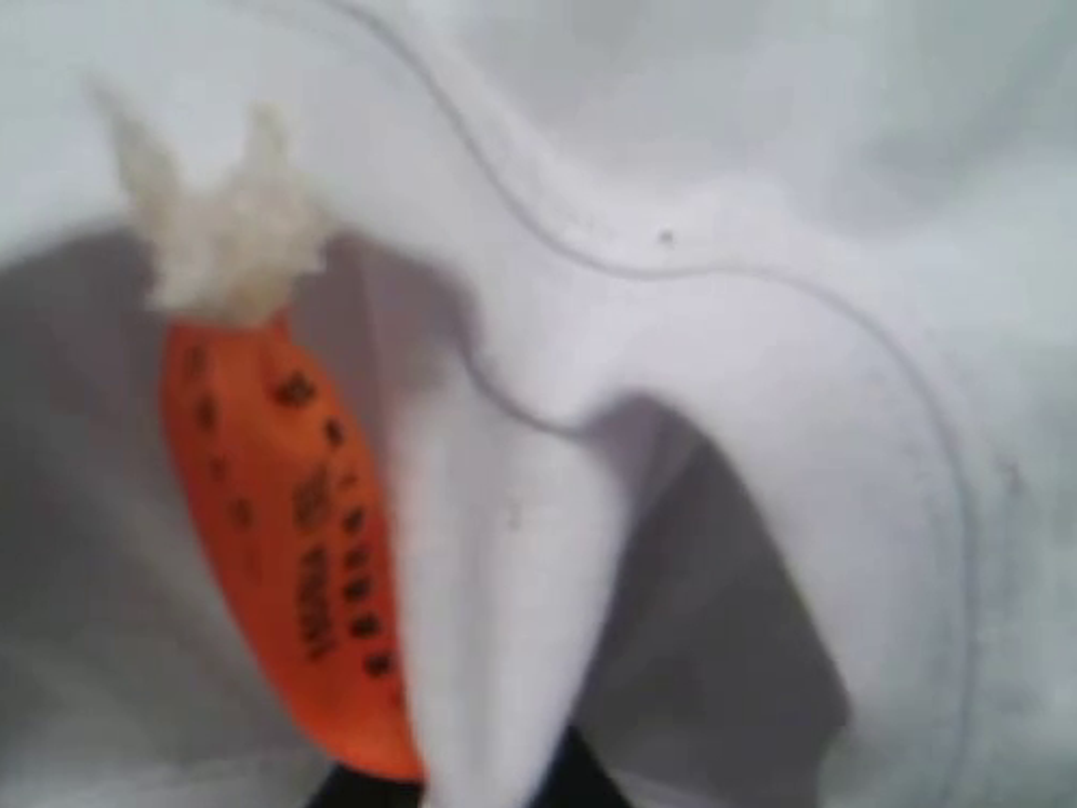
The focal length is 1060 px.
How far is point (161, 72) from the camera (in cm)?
9.6
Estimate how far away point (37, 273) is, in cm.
10.0
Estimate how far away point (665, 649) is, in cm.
11.4
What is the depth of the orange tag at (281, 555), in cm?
9.6
